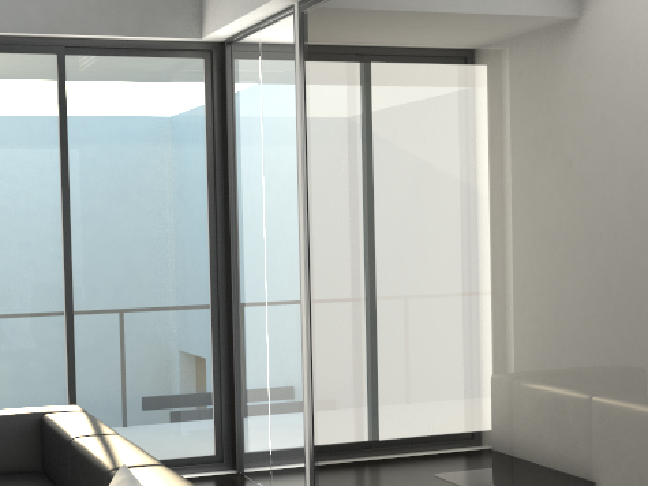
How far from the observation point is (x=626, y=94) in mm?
3811

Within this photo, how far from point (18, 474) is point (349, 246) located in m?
1.92

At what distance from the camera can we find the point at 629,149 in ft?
12.5

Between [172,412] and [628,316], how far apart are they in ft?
13.9

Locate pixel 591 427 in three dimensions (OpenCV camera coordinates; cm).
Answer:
(88, 61, 402)

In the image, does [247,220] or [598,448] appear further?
[247,220]

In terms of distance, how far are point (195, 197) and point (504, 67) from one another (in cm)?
344

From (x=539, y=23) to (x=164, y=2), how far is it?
3.61 meters

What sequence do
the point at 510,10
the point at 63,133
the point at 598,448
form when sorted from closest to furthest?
the point at 598,448
the point at 510,10
the point at 63,133

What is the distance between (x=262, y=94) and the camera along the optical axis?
22.8ft

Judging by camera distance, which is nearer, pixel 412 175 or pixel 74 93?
pixel 412 175

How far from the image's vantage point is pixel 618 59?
3847 mm

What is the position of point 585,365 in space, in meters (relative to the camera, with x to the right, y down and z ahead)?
(0.87, 0.41, 4.04)

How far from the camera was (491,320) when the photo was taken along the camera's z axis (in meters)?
4.60

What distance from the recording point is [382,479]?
554 cm

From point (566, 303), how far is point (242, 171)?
350 cm

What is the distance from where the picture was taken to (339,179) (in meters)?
5.92

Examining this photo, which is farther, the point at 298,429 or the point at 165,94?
the point at 165,94

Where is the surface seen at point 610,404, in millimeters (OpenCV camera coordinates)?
(919, 521, 3922)

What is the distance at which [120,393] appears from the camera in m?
7.39

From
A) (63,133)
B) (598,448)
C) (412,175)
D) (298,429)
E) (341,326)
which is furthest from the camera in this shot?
(63,133)

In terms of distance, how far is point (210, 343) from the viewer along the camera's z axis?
7.61 m

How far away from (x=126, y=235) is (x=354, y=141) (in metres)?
2.18
